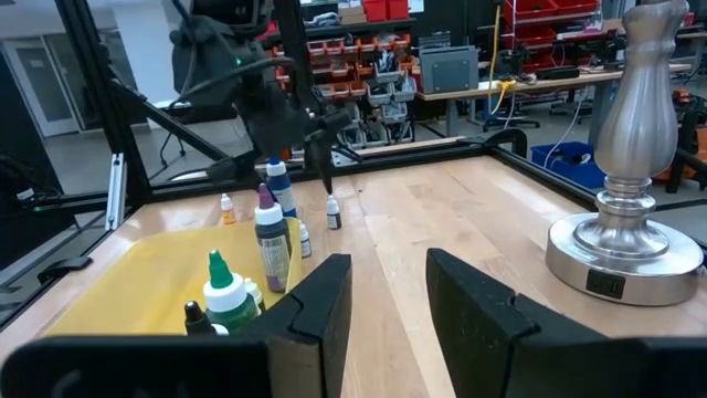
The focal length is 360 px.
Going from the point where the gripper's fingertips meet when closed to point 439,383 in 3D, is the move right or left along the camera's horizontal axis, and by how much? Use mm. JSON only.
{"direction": "right", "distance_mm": 52}

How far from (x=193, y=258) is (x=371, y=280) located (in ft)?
0.698

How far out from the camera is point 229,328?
0.248 meters

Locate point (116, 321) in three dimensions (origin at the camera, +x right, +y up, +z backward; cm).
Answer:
(-22.9, -11.5, -33.7)

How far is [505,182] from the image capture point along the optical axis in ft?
2.013

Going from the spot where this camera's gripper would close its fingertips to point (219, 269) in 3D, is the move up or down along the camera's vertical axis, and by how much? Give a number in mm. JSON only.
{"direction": "down", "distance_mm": 28}

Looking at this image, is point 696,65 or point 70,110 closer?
point 696,65

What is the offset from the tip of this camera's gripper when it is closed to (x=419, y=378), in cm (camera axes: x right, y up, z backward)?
(3.8, -11.7, -16.0)

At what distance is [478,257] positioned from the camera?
415mm

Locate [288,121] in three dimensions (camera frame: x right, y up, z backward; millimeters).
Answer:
(-68, 82, -364)

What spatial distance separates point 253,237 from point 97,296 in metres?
0.156

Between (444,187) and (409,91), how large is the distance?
1.776m

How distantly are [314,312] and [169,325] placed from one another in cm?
35.8

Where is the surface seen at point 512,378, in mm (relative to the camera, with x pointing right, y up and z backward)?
(27, -30, -60)

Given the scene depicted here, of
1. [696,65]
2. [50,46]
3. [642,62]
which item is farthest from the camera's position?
[50,46]

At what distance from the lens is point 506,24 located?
3.572m

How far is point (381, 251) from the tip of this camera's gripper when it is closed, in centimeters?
34.5

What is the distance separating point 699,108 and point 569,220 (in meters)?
2.558

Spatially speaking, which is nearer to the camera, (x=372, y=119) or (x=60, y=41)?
(x=372, y=119)

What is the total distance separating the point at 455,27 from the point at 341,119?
3.641 meters

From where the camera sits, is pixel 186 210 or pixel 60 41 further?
pixel 60 41

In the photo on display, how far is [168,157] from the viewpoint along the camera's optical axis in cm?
360.0

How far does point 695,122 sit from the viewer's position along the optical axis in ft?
7.050

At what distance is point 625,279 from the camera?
313 millimetres

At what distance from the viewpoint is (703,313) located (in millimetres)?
303

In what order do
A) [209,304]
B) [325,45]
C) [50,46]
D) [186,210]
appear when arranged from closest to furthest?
[209,304] → [186,210] → [325,45] → [50,46]

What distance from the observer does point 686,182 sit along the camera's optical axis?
2456 millimetres
